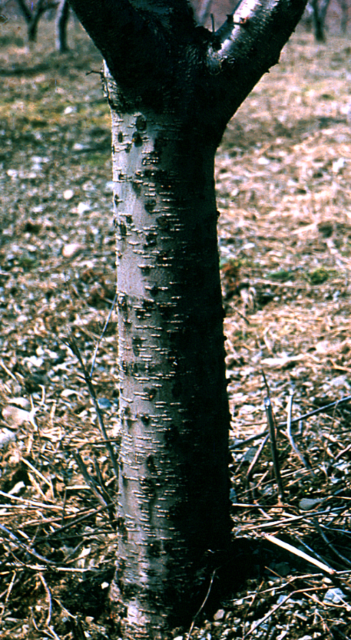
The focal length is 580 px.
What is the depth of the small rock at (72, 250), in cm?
388.5
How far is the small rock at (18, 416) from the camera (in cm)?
242.8
